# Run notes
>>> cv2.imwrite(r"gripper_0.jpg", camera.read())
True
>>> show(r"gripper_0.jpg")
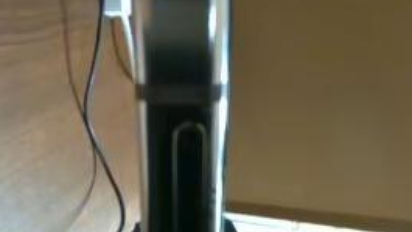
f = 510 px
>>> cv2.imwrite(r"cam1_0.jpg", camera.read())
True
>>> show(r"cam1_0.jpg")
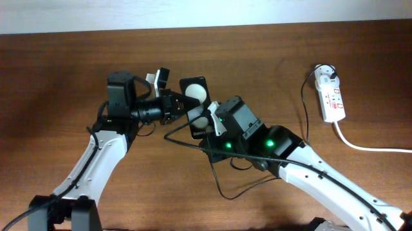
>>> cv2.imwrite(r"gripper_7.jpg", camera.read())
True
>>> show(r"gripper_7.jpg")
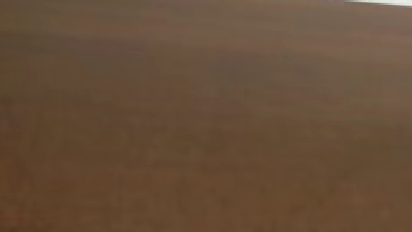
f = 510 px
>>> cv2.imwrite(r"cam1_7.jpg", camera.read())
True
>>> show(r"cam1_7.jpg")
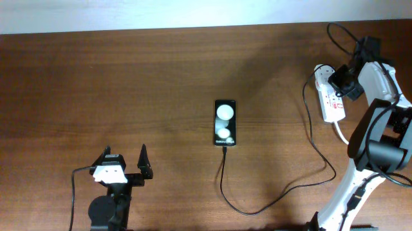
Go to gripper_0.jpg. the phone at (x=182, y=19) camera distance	5.6 centimetres
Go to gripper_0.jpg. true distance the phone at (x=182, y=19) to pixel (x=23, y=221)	39.3 centimetres
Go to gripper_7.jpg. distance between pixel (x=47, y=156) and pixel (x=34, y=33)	17.7 centimetres
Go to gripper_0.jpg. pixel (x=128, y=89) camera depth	59.9 centimetres
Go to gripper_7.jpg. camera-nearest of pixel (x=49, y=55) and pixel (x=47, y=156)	pixel (x=47, y=156)
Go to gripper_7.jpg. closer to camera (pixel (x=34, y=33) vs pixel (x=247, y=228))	pixel (x=247, y=228)
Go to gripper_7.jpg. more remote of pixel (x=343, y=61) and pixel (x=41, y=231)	pixel (x=343, y=61)
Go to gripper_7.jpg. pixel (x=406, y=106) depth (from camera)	45.2 centimetres
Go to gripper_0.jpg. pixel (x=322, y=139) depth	87.2 centimetres
